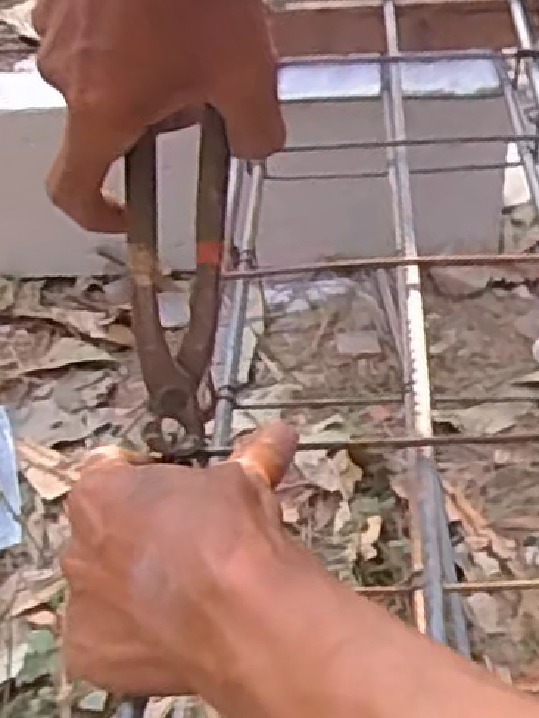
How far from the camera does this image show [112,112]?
0.392m

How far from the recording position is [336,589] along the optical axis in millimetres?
299

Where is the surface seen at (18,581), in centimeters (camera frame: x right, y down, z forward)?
(-19.5, 17.4, 75.6)

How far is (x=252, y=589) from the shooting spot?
309 mm

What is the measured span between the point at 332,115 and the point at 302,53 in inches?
2.84

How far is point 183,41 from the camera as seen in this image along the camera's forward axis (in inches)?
14.38

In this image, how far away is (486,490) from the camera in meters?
0.799

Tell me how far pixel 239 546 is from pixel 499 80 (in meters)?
0.717

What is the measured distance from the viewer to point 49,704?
0.662 m

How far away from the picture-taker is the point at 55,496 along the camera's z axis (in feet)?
2.718

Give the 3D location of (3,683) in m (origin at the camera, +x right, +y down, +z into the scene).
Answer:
(-0.186, 0.228, 0.678)

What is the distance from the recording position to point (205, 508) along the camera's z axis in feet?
1.140

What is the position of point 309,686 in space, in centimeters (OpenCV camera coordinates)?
(1.1, 9.2, 26.9)

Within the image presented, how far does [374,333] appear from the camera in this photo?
3.134ft
